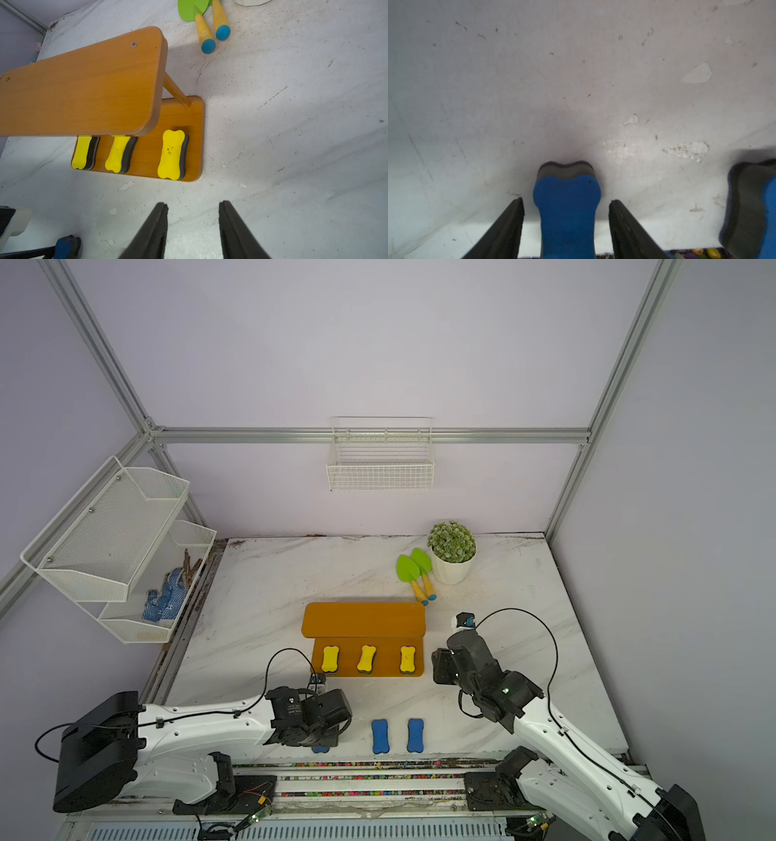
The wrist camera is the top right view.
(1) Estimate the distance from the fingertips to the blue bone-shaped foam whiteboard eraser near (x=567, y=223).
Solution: ~0.4 in
